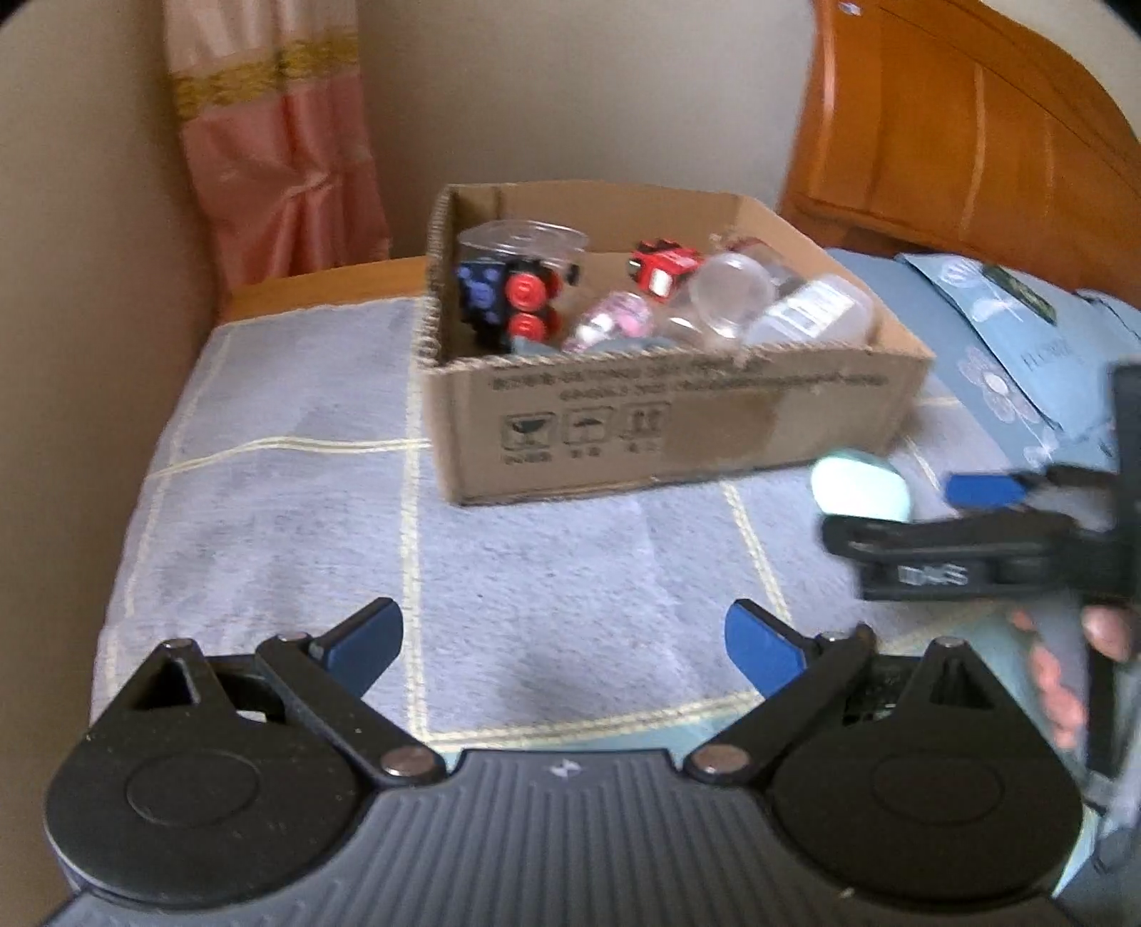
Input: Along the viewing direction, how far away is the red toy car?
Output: 13.1 inches
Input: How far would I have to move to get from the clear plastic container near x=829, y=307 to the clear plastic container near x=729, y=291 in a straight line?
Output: 2.8 inches
